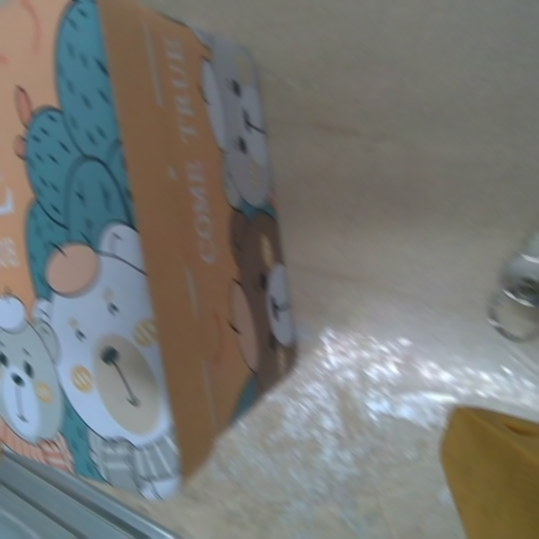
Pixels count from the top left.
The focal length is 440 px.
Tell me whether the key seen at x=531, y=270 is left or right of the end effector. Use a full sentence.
To reach the key seen at x=531, y=270, the hand has to go right.
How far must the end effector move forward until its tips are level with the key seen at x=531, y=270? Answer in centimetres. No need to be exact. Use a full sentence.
Measured along the approach axis, the fingertips are short of the key seen at x=531, y=270 by 4 cm.
